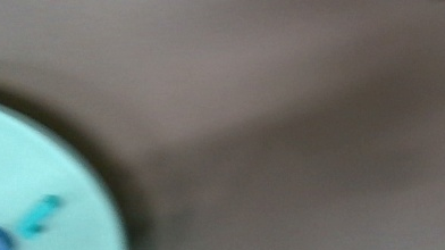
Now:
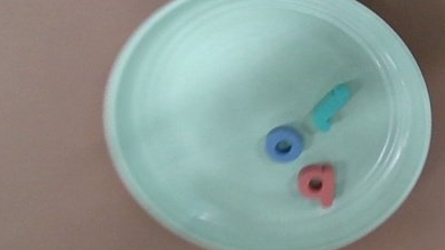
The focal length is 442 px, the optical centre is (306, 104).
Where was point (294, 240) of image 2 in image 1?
out of view
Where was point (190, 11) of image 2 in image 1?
out of view
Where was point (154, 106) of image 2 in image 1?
out of view
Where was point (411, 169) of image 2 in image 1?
out of view
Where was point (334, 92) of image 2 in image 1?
[36, 204]
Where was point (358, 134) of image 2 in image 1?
[66, 247]
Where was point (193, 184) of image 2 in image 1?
out of view
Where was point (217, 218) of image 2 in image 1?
out of view
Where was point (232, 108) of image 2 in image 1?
out of view
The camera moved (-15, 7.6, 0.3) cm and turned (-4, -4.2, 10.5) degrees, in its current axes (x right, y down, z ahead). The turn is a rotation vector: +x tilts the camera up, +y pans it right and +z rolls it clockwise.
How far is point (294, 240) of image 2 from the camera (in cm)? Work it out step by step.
Same point in image 1: out of view, so can't triangulate
Estimated depth: about 31.4 cm
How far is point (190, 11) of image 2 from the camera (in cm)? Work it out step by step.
Same point in image 1: out of view, so can't triangulate
Estimated depth: about 24.7 cm
